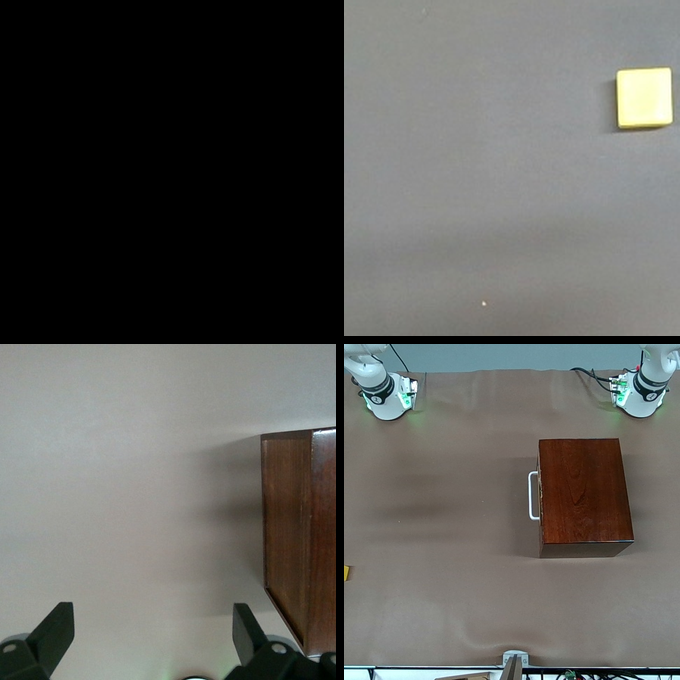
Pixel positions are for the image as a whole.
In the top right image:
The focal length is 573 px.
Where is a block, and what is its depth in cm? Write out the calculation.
Location: (642, 99)
Opposite edges: (642, 68), (645, 128)
Apparent span = sqrt((645 - 642)^2 + (128 - 68)^2) = 60 px
True span ≈ 5.3 cm
Depth = focal length * true span / apparent span = 573 * 5.3 / 60 = 50.6 cm
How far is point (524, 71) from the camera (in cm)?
55.5
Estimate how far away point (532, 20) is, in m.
0.55
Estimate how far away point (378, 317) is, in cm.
59.7
